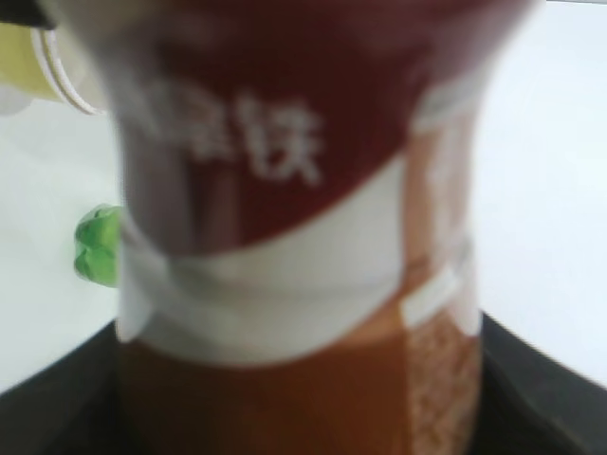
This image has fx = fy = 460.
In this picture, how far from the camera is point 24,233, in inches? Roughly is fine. About 12 inches.
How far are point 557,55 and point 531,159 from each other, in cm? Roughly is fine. About 10 centimetres.
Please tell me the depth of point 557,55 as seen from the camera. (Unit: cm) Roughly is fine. About 46 centimetres.
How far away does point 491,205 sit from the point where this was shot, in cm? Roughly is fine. About 48 centimetres.
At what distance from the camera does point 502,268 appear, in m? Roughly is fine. About 0.49 metres.
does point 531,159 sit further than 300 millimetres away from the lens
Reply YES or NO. YES.
